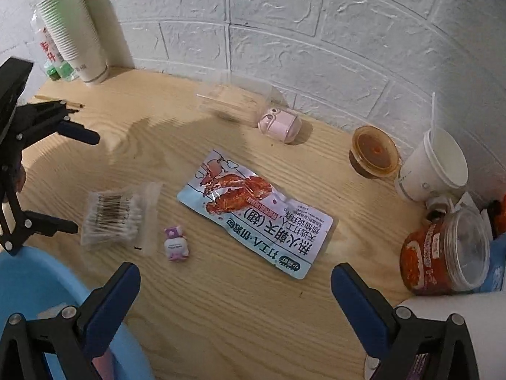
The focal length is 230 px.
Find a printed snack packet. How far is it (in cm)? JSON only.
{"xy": [281, 229], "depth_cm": 20.8}
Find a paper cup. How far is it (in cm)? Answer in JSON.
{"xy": [423, 172], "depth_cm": 18.1}
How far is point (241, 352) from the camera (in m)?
0.168
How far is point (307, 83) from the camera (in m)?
0.241
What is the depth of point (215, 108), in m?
0.276
